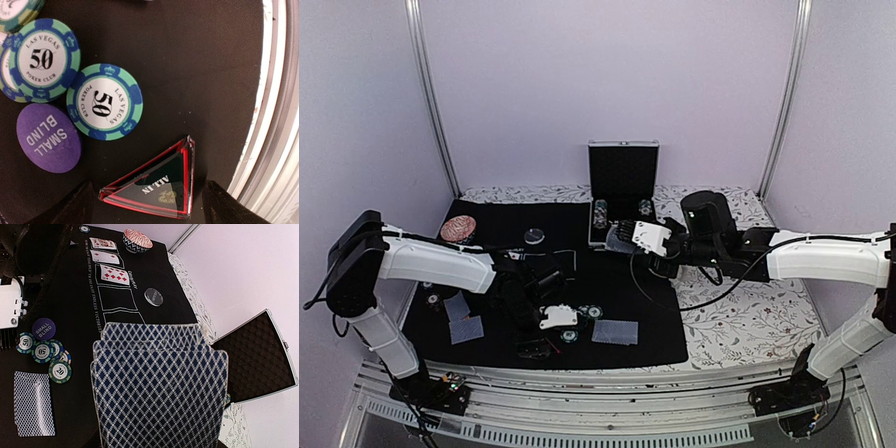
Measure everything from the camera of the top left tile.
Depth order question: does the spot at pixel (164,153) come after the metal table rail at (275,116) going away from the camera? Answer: No.
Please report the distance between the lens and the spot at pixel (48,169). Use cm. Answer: 8.5 cm.
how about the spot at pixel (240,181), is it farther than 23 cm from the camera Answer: No.
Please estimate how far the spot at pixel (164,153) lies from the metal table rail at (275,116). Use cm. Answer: 10.6 cm.
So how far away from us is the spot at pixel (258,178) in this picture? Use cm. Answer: 12.0 cm.
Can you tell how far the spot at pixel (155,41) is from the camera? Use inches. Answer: 2.8 in.
